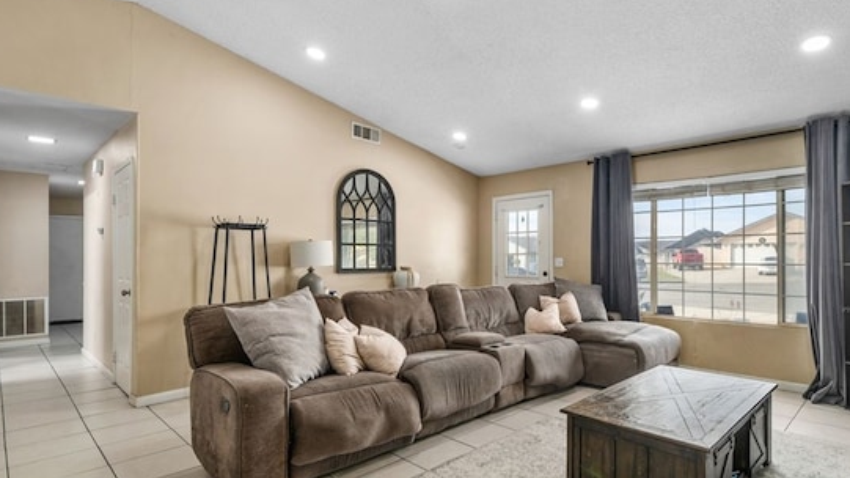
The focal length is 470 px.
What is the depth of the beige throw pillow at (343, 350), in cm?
298.2
